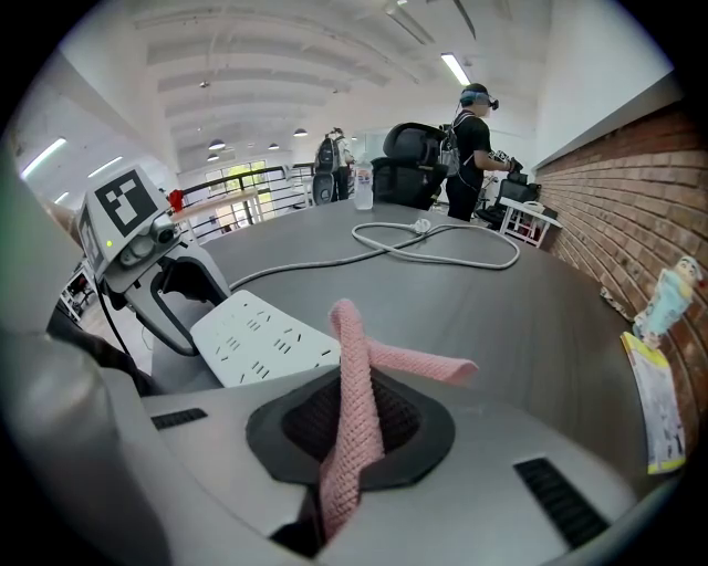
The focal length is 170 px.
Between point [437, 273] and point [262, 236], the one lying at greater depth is point [262, 236].
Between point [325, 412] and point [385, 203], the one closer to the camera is point [325, 412].
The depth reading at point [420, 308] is 20 cm.
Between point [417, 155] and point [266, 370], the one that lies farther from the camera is point [417, 155].
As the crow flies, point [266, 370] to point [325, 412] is 7 cm.
